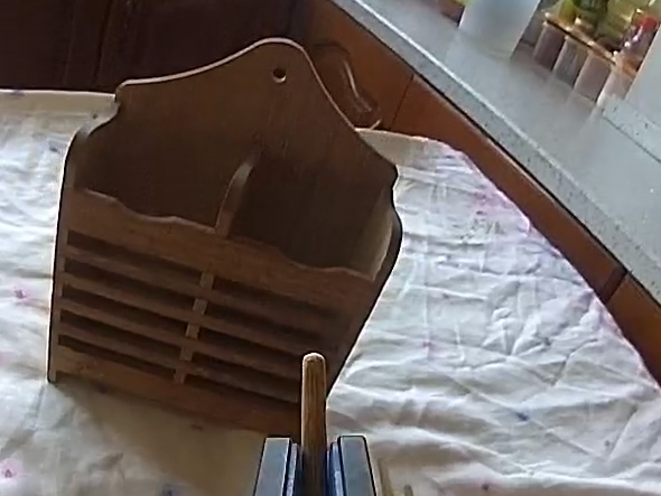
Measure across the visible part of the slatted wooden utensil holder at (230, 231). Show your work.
Real size ≈ 18.9 cm
Edges: (179, 408), (274, 41)
Size in pixels = sqrt((274 - 179)^2 + (408 - 41)^2) = 379 px
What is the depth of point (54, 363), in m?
0.341
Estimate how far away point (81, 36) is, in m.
1.203
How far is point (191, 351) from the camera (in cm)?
32.9
